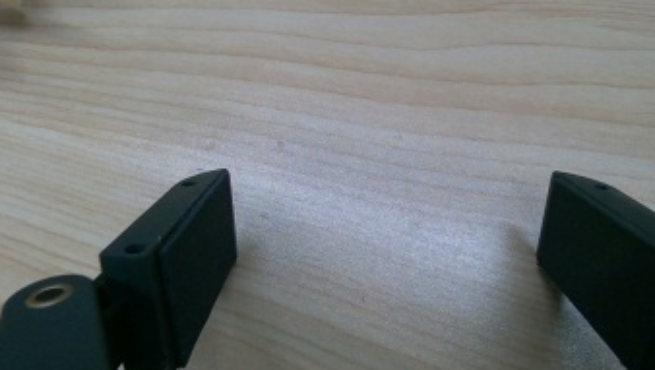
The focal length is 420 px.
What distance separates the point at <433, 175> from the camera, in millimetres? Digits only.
110
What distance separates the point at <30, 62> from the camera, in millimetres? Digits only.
137
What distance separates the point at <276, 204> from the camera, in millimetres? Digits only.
109
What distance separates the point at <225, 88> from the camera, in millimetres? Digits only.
127
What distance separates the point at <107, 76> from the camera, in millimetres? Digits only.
132
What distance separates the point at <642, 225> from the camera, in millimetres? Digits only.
64
